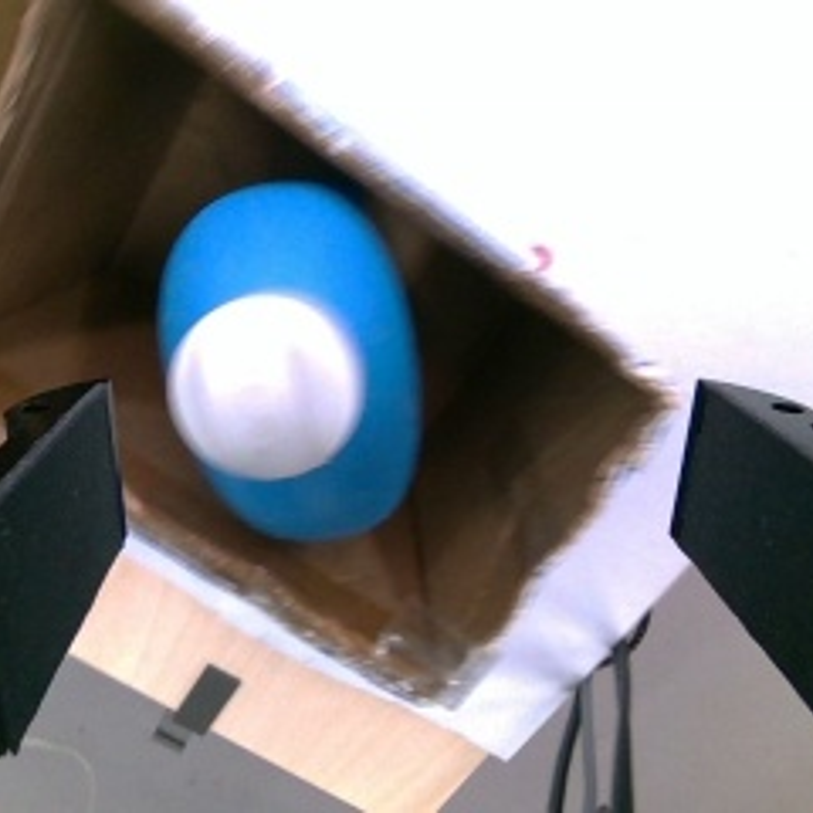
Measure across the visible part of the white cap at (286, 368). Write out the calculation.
Real span ≈ 3.6 cm
Edge pixels: (201, 454), (333, 322)
Span in pixels = √((333 − 201)² + (454 − 322)²) = 187 px
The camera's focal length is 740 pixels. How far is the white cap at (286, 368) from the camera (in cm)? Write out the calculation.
Distance = focal length × real span / span in pixels = 740 × 3.6 / 187 = 14.2 cm
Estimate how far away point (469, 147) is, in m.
0.295
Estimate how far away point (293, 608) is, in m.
0.179
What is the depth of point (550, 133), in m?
0.292
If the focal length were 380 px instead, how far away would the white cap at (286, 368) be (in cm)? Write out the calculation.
Distance = focal length × real span / span in pixels = 380 × 3.6 / 187 = 7.3 cm
